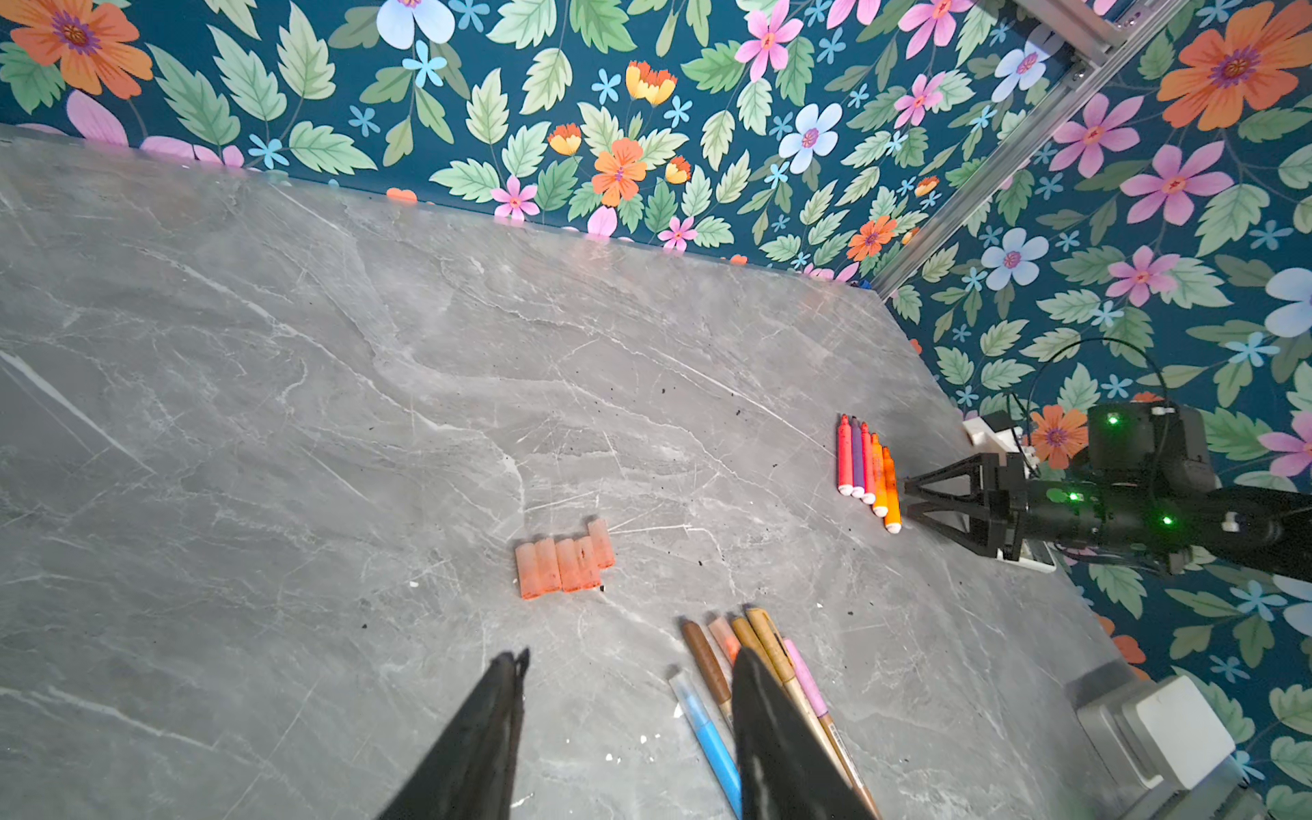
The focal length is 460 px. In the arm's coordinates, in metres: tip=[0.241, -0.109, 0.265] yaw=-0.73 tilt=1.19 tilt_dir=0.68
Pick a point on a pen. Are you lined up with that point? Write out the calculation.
Pen: at (694, 710)
Spot straight below the gripper: (478, 769)
Gap right in the image ~ 0.147 m
Gap up in the image ~ 0.036 m
Image right, in the arm's axes = (cos(yaw), sin(yaw)) = (cos(-0.73), sin(-0.73)) = (0.745, -0.667)
Image up, in the arm's axes = (-sin(yaw), cos(yaw)) = (0.667, 0.745)
Move = gap right * image right + gap up * image up = 0.147 * (0.745, -0.667) + 0.036 * (0.667, 0.745) = (0.134, -0.071) m
Goal = tip + move = (0.241, -0.109) + (0.134, -0.071) = (0.375, -0.180) m
Length of the move = sqrt(0.134**2 + (-0.071)**2) = 0.152 m
Lined up (within 0.02 m)? 0.152 >= 0.02, so no
